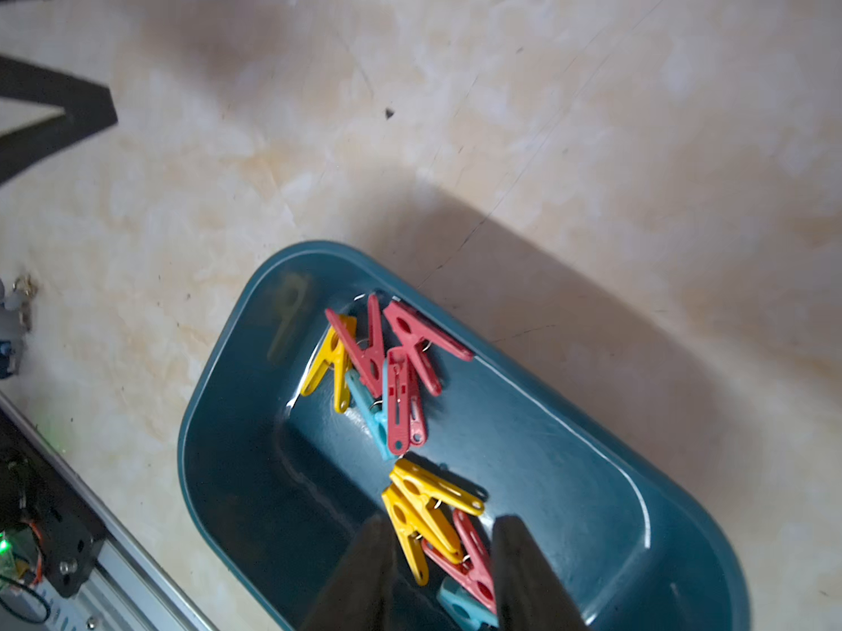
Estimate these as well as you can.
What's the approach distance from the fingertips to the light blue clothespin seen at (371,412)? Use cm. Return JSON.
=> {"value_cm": 12.0}
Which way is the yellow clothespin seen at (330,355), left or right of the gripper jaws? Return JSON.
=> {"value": "left"}
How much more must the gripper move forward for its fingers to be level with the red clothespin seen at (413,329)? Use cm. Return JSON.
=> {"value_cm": 13.0}
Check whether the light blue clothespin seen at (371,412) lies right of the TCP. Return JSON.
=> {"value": false}
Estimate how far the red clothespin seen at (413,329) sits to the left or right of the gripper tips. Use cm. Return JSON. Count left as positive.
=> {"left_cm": 1.4}
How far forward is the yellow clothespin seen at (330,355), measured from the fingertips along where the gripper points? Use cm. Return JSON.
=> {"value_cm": 13.9}
